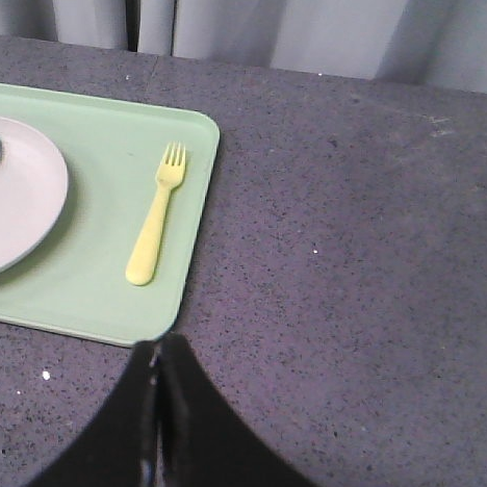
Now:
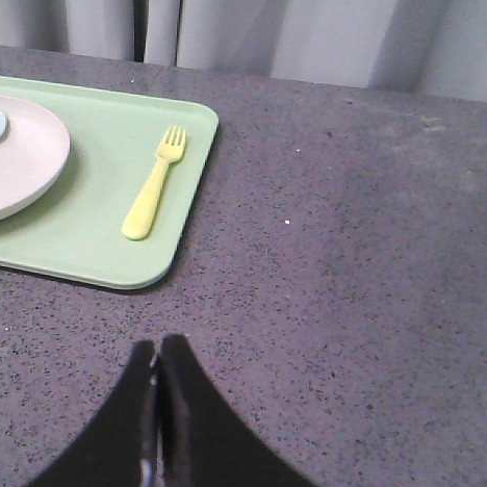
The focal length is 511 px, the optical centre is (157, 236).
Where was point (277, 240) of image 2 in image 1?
[281, 279]
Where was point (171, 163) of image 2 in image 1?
[172, 189]
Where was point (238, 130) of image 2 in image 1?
[240, 141]
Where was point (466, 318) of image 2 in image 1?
[465, 366]
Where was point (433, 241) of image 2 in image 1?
[436, 275]
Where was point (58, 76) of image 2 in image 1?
[49, 74]
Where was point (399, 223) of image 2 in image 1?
[402, 253]
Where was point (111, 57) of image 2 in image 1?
[103, 46]
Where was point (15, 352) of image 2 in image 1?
[28, 419]
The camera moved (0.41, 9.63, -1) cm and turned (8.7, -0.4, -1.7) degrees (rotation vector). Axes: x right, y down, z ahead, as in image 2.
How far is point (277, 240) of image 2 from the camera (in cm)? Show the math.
Same point in image 1: (281, 279)
Lens distortion: small
Without the rotation = (281, 279) rotated by (-8.7, 0.4, 1.7) degrees = (285, 363)
Parallax in y = 363 - 240 = 123 px
Pixels from centre = 363 - 236 = 127 px
Depth = (focal length * move down - pixels from centre * move ahead) / parallax = (511 * 9.63 - 127 * (-1)) / 123 = (4920.93 - (-127)) / 123 = 5047.93 / 123 = 41.0 cm
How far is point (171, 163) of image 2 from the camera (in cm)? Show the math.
Same point in image 1: (172, 189)
Lens distortion: small
Without the rotation = (172, 189) rotated by (-8.7, 0.4, 1.7) degrees = (176, 267)
Parallax in y = 267 - 163 = 104 px
Pixels from centre = 267 - 236 = 31 px
Depth = (focal length * move down - pixels from centre * move ahead) / parallax = (511 * 9.63 - 31 * (-1)) / 104 = (4920.93 - (-31)) / 104 = 4951.93 / 104 = 47.6 cm
